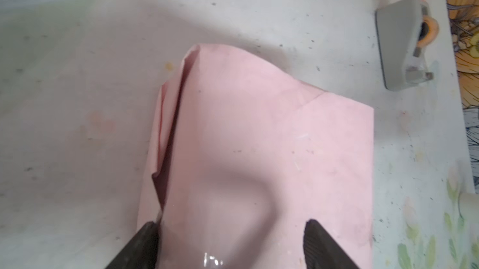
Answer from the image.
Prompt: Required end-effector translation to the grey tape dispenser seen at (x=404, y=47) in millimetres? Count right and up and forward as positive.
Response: [244, 25, 244]

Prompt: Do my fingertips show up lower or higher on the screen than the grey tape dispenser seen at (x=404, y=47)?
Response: lower

